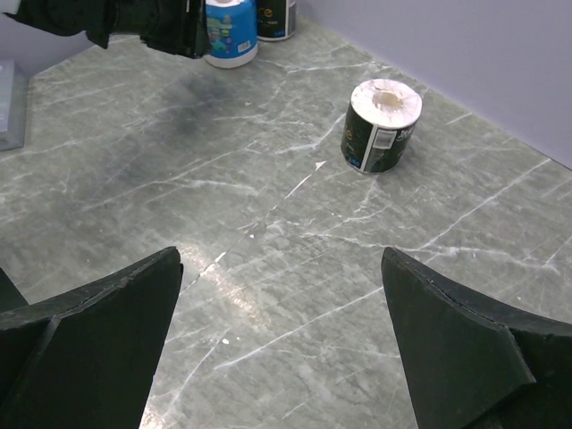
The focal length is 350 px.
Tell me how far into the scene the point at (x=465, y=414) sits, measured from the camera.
7.8 centimetres.
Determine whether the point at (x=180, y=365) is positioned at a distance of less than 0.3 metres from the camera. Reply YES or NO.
NO.
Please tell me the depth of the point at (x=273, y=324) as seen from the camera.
43.2 centimetres.
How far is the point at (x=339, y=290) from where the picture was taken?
45.8 centimetres.
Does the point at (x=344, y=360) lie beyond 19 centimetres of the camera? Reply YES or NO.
YES.
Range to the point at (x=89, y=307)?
8.4 centimetres.
